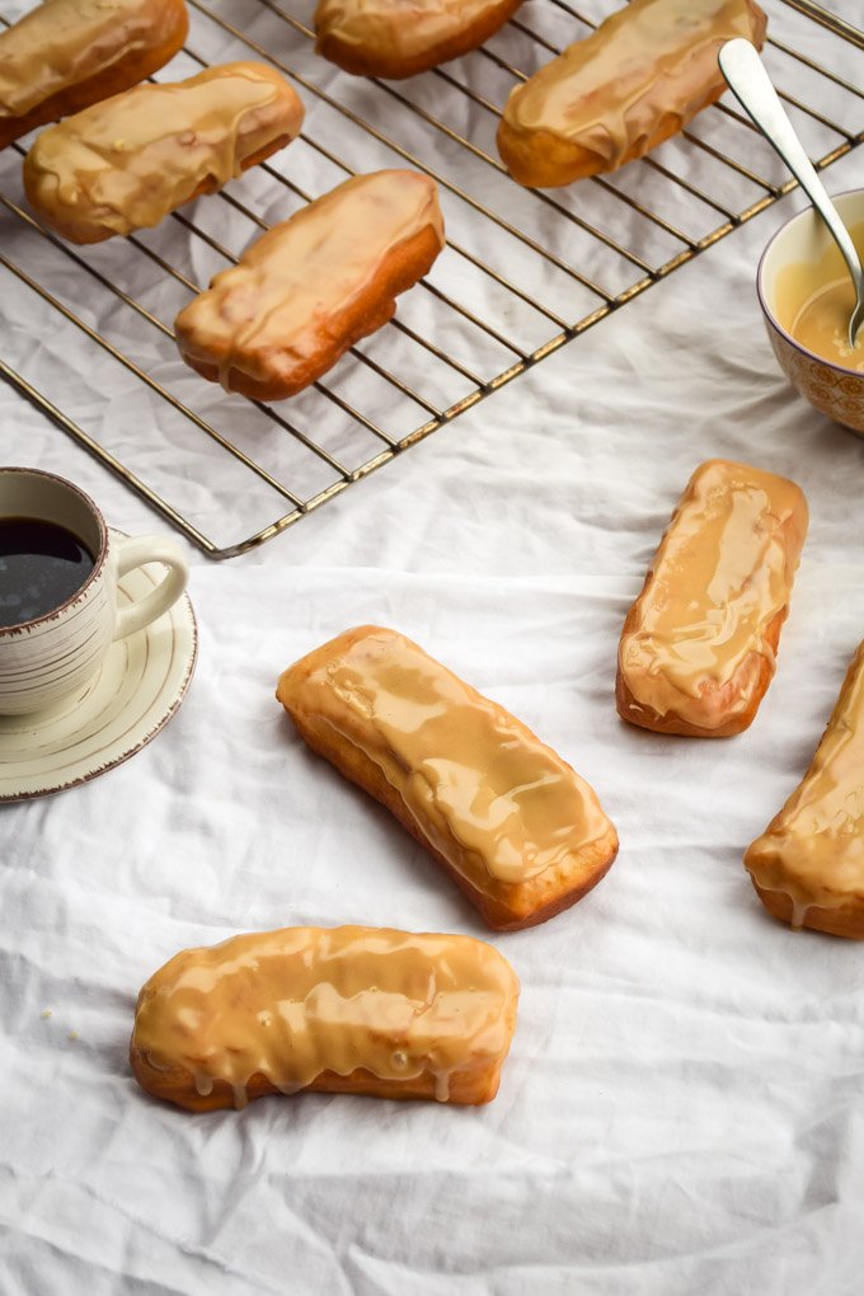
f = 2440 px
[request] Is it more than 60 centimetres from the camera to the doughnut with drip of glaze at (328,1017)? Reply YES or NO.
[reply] YES.
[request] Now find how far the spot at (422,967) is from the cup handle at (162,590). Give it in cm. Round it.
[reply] 18 centimetres.
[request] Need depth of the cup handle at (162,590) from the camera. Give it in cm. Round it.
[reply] 90 centimetres.
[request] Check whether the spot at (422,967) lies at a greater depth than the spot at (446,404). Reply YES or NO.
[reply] NO.
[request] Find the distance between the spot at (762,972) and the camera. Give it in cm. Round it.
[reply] 84 centimetres.
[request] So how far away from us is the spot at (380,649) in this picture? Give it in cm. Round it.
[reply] 90 centimetres.
